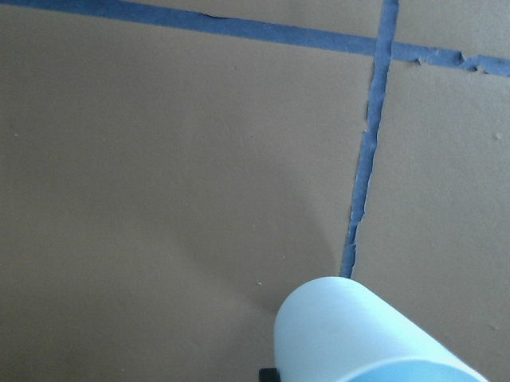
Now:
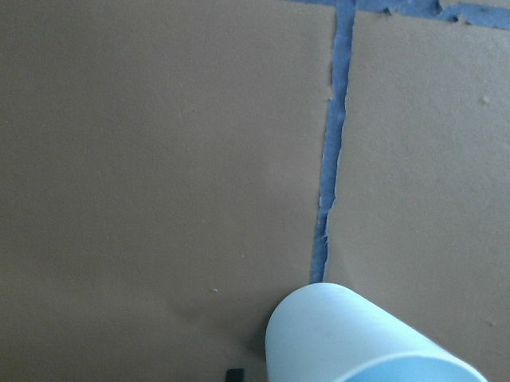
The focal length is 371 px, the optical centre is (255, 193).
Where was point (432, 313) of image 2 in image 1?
[442, 315]
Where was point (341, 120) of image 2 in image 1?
[373, 149]
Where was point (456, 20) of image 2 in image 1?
[475, 69]
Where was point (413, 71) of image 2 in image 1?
[436, 110]
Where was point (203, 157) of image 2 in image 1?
[258, 174]
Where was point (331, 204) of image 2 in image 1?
[361, 218]
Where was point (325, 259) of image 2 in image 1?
[353, 264]
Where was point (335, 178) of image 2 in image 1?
[365, 197]
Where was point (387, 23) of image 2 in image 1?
[417, 71]
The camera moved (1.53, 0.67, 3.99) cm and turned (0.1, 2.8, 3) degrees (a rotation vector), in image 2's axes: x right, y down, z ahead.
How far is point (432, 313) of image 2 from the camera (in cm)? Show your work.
In image 1: (442, 315)
Lens distortion: small
With the camera's turn undone = (442, 315) rotated by (-0.1, -2.8, -3) degrees = (426, 304)
Parallax in y = 304 - 313 = -9 px, too small to triangulate
Estimated depth ≈ 20.6 cm
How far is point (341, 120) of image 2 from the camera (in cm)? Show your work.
In image 1: (373, 149)
Lens distortion: small
With the camera's turn undone = (373, 149) rotated by (-0.1, -2.8, -3) degrees = (351, 145)
Parallax in y = 145 - 120 = 25 px
Pixels from centre = 145 - 193 = -48 px
Depth = (focal length · move down - pixels from centre · move ahead) / parallax = (371 · 0.67 - (-48) · 3.99) / 25 = (248.57 - (-191.52)) / 25 = 440.09 / 25 = 17.6 cm
